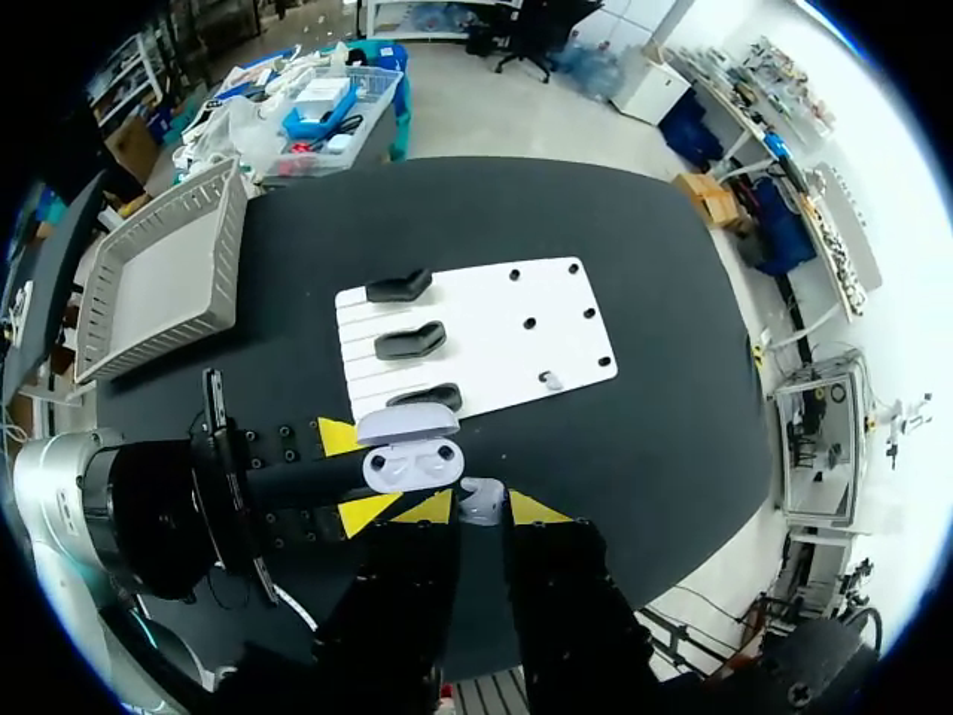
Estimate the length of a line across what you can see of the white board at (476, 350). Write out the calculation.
Physical size ≈ 16.0 cm
Endpoints: (462, 270), (488, 412)
Size in pixels = √((488 − 462)² + (412 − 270)²) = 144 px
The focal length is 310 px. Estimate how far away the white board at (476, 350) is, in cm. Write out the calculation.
Depth = focal length × physical size ÷ size in pixels = 310 × 16.0 ÷ 144 = 34.4 cm
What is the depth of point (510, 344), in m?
0.34
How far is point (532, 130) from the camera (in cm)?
146.3
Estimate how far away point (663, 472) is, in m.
0.36
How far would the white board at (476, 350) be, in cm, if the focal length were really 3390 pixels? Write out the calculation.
Depth = focal length × physical size ÷ size in pixels = 3390 × 16.0 ÷ 144 = 376.7 cm
